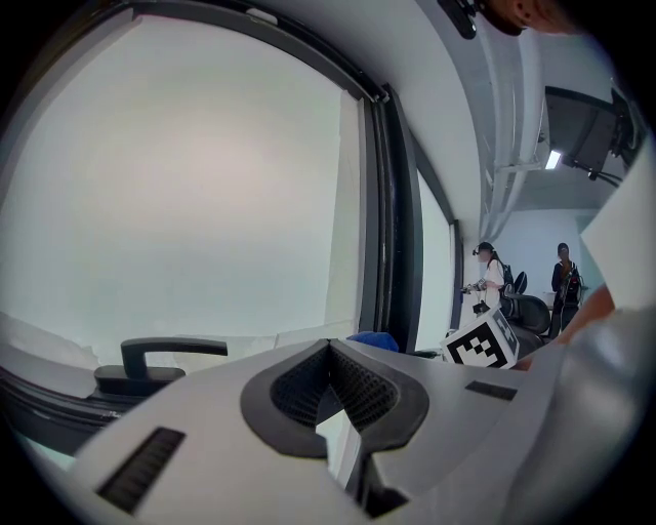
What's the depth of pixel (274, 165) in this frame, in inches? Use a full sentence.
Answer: Along the camera's viewing axis, pixel (274, 165) is 9.0in out.
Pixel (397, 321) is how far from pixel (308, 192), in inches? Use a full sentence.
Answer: As the crow flies, pixel (308, 192) to pixel (397, 321) is 12.7in.
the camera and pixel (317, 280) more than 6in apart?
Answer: Yep
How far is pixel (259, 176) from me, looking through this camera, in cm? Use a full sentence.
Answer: The distance from the camera to pixel (259, 176) is 21.4cm.
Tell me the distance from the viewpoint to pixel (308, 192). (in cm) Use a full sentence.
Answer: From where the picture was taken, pixel (308, 192) is about 27.3cm away.
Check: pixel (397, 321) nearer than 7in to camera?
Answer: Nope
